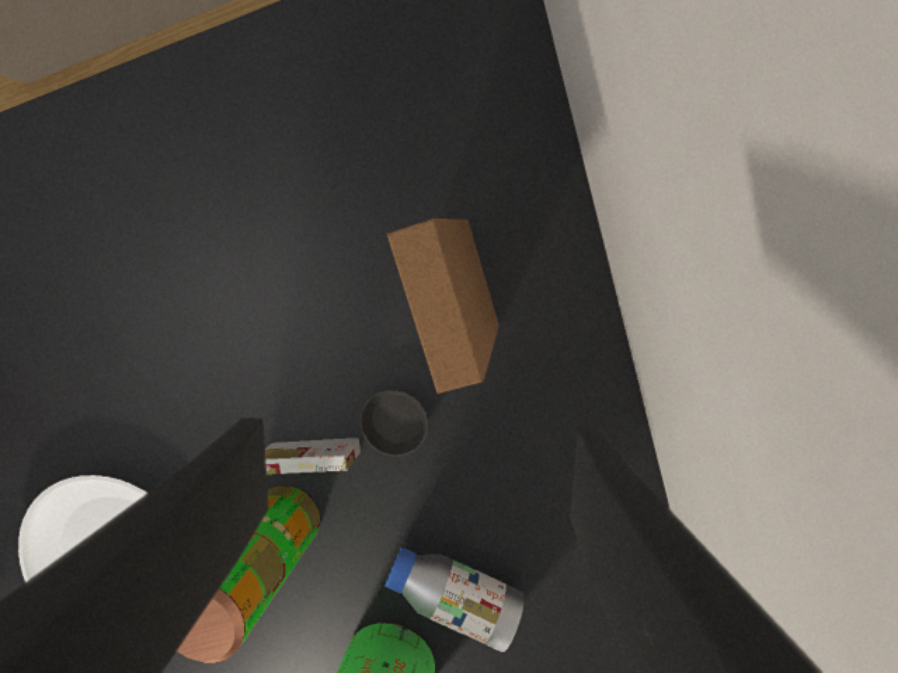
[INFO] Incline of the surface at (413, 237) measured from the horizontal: 0°
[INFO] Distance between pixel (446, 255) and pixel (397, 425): 203 millimeters
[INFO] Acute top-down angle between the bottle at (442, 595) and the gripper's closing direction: 21°
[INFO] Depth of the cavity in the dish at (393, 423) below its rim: 10 millimeters
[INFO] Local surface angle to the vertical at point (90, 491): 63°
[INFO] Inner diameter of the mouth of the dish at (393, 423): 48 millimeters
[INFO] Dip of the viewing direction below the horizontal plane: 76°
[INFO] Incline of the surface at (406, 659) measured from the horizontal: 90°
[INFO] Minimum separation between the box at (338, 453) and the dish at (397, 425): 10 millimeters
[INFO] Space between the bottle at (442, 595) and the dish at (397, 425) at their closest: 71 millimeters
